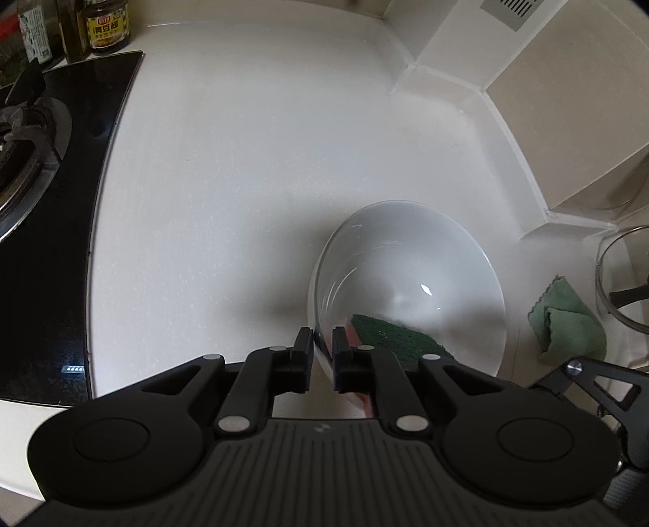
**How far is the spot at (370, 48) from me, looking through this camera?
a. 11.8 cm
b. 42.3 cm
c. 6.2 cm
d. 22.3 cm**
b

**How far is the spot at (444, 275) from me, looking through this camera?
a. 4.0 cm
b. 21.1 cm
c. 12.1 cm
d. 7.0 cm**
b

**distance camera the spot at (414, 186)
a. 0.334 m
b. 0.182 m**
a

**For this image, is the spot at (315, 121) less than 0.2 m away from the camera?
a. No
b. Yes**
a

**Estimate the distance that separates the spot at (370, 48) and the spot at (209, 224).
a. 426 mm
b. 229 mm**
a

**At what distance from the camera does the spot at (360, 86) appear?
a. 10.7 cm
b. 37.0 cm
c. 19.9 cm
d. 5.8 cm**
b

